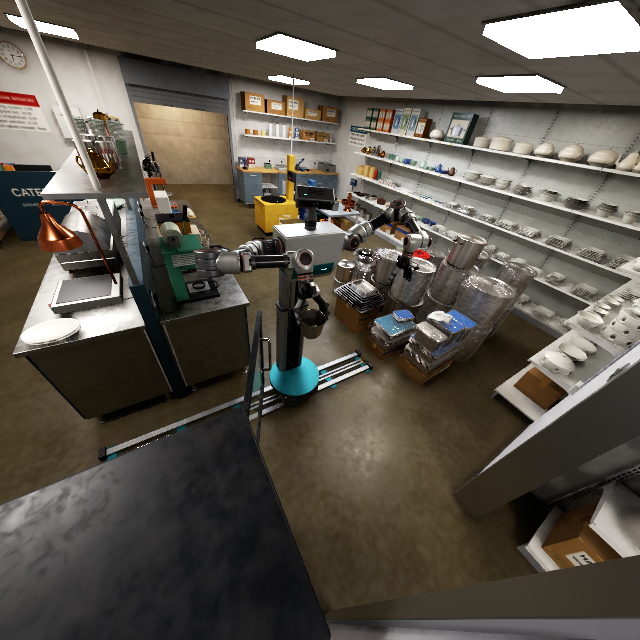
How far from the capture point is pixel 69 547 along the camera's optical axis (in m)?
0.451

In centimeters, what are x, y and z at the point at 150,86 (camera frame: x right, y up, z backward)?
(-313.1, 431.3, -454.6)

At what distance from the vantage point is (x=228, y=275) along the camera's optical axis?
7.058 feet

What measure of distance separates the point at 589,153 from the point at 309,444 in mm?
4721

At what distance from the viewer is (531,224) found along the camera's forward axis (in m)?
3.702

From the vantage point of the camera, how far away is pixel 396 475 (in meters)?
1.849

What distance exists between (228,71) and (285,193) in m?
2.499

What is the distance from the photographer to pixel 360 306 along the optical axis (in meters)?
2.762

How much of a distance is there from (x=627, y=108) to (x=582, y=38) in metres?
2.814

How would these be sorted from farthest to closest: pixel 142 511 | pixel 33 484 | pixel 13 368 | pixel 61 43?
1. pixel 61 43
2. pixel 13 368
3. pixel 33 484
4. pixel 142 511

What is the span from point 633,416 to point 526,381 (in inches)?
66.92

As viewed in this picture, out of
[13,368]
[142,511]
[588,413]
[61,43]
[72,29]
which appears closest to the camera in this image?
[142,511]

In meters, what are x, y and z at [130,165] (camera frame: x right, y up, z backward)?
(-1.218, 0.993, -1.582)

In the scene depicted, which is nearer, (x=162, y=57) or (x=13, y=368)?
(x=13, y=368)

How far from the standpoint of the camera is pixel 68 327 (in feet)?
4.770

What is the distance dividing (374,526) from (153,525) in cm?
160.5

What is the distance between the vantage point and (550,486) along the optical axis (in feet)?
5.707

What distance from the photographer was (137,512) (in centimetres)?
49.9

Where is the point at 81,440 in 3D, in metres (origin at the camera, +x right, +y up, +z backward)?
(-1.733, -0.876, -1.789)

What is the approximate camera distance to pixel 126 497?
1.692 ft

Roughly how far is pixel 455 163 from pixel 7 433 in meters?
6.454

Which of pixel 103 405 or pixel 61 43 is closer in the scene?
pixel 103 405
